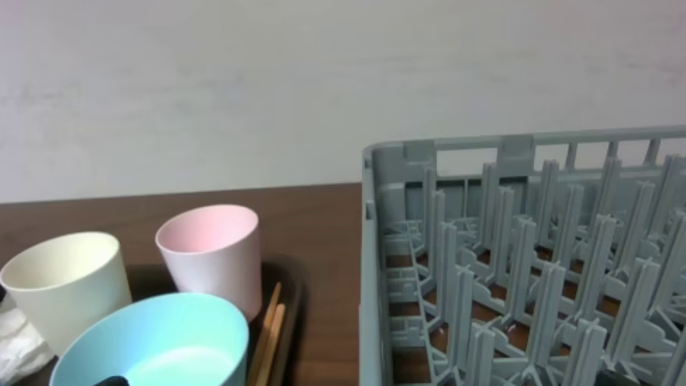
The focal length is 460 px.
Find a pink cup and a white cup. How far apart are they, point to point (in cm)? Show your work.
Pink cup: pixel (210, 234), depth ≈ 37.5 cm
White cup: pixel (57, 264), depth ≈ 34.3 cm
Difference in the image plane ≈ 11.0 cm
Depth difference = 37.5 - 34.3 = 3.2 cm
Straight-line distance = √(difference in the image plane² + depth difference²) = √(11.0² + 3.2²) = 11.5 cm
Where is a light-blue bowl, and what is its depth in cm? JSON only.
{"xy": [166, 343], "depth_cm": 33.4}
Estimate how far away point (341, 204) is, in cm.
56.5
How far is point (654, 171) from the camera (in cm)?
42.4
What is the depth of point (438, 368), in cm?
30.9
